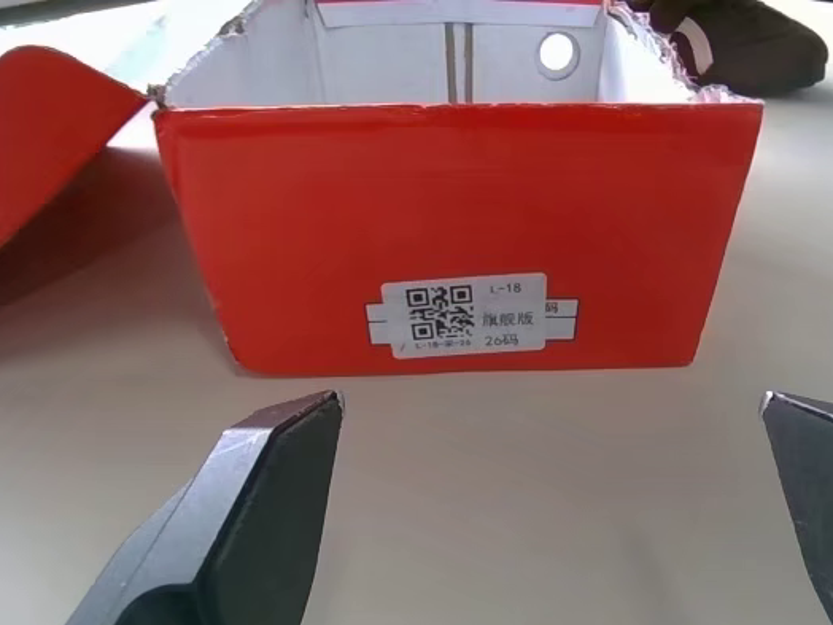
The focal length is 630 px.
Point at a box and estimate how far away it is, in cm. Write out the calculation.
Pixel: (423, 186)
Endpoints: (174, 187), (741, 187)
Apparent span = 741 − 174 = 567 px
Actual span ≈ 13.3 cm
Distance = focal length × actual span ÷ apparent span = 630 × 13.3 ÷ 567 = 14.8 cm
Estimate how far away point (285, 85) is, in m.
0.231
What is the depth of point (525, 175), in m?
0.144
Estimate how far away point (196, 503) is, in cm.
6.7
